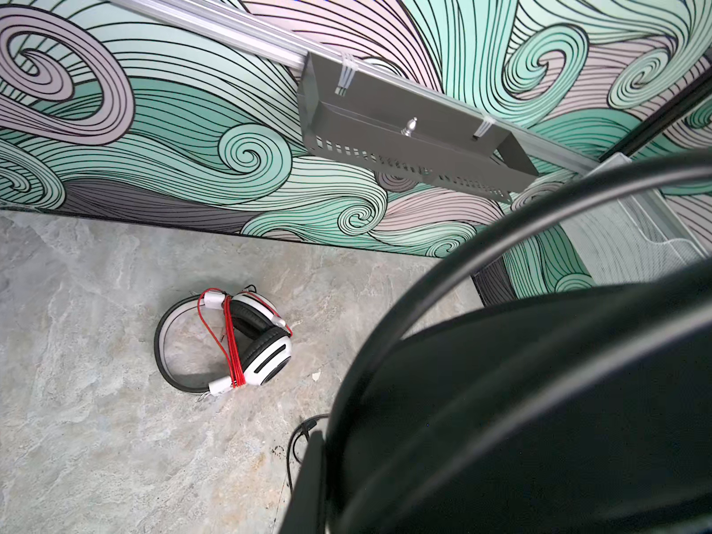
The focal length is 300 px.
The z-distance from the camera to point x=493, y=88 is 55.5 centimetres.
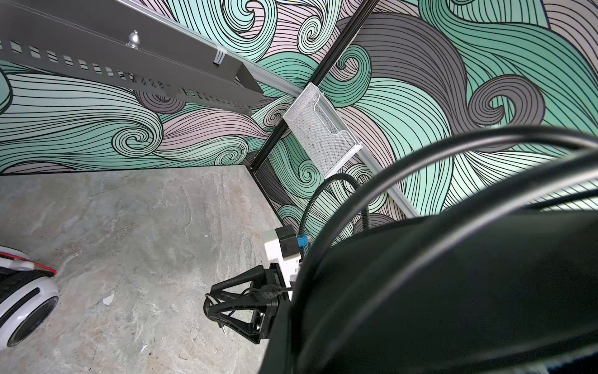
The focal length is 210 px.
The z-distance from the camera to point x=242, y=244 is 68.6 centimetres.
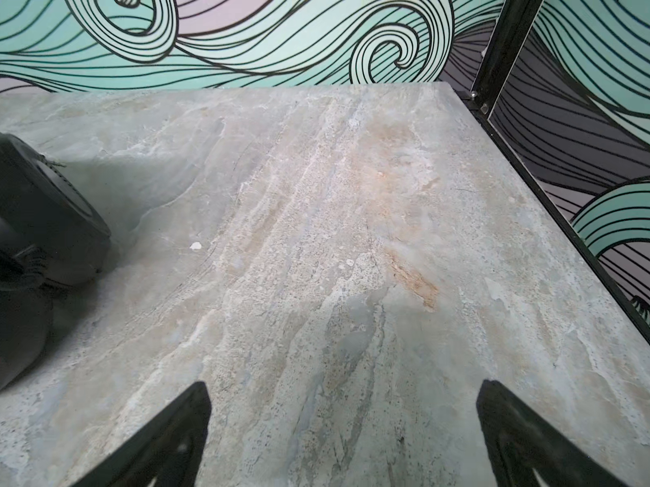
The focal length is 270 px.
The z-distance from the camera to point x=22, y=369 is 16.5 centimetres.
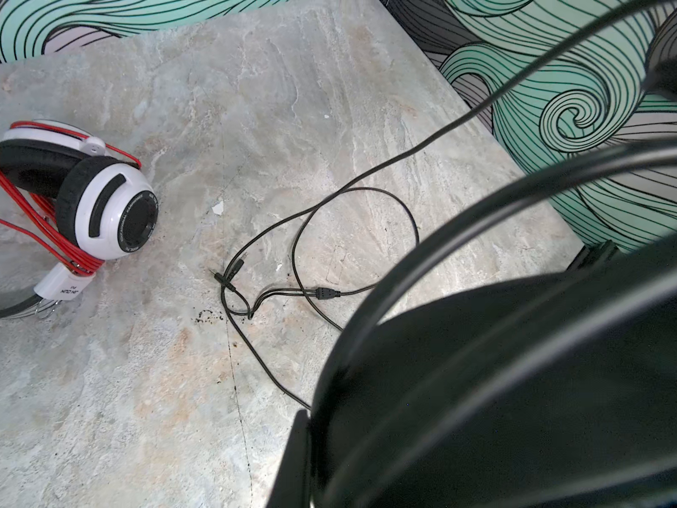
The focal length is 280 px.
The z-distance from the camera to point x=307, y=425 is 8.2 centimetres.
